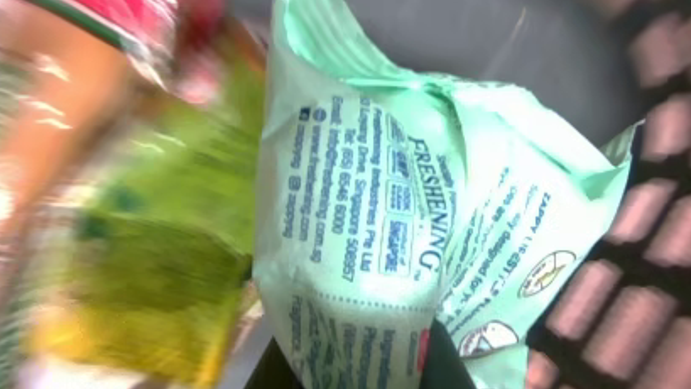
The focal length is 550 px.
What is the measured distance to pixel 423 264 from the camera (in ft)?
0.238

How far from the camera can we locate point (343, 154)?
0.075 meters

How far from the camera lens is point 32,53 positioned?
138 mm

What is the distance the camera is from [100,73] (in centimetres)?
14.9

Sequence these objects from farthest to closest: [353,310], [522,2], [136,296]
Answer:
[522,2]
[136,296]
[353,310]

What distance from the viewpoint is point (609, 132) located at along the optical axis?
0.192 m

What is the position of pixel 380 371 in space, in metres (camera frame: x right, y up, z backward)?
(0.004, -0.022, -0.069)

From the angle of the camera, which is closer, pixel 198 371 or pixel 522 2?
pixel 198 371

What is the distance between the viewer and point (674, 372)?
137 mm

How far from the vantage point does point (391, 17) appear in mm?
192

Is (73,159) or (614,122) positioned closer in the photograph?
(73,159)

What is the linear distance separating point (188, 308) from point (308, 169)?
0.107 m

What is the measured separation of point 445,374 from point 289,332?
20mm

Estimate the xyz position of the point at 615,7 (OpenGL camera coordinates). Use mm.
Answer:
(87, 60, -172)

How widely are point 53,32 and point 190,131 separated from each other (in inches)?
1.79

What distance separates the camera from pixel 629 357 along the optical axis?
0.151 metres

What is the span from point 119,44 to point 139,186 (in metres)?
0.041

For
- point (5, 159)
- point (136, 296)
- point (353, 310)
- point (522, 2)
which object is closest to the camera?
point (353, 310)

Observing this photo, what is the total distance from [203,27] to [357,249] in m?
0.126

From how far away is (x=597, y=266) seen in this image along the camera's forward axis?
0.584 feet

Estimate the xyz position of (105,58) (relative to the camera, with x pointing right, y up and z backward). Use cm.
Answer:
(-6.6, 3.7, -14.8)

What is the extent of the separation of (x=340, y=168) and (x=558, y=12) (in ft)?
0.493

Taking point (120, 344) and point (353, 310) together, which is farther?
point (120, 344)
